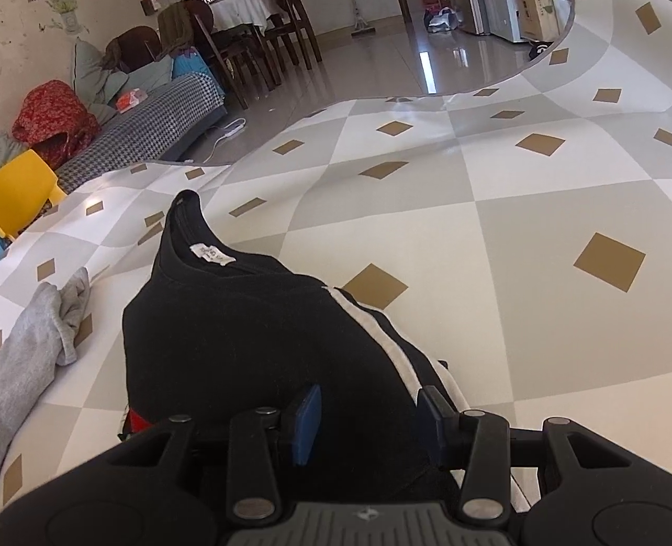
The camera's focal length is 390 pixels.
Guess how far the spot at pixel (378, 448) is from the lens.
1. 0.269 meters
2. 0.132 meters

2

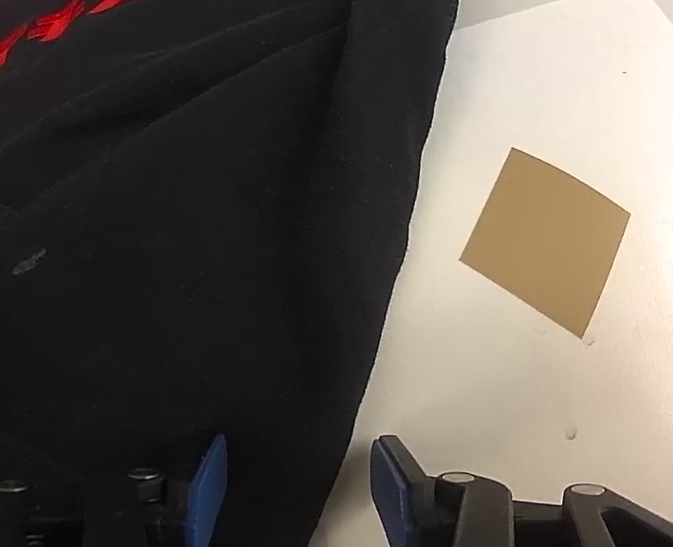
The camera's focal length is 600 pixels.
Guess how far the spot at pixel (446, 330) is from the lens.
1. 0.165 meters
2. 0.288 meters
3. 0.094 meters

1

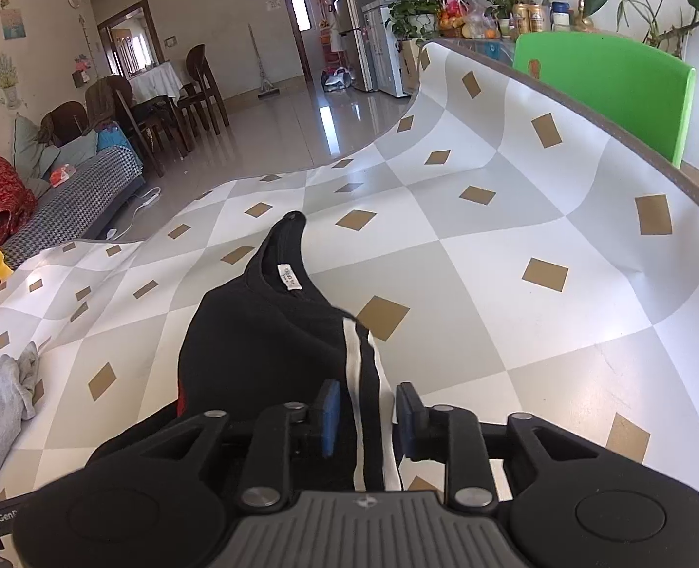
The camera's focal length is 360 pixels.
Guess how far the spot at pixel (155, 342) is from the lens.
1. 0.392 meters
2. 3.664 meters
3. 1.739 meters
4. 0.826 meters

1

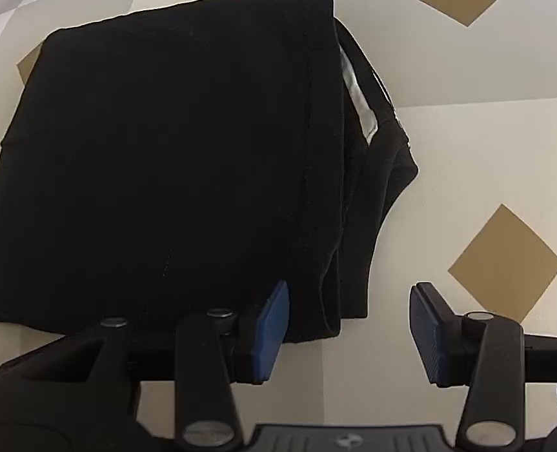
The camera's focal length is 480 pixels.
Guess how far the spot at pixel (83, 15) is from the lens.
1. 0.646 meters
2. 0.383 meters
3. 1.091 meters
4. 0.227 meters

2

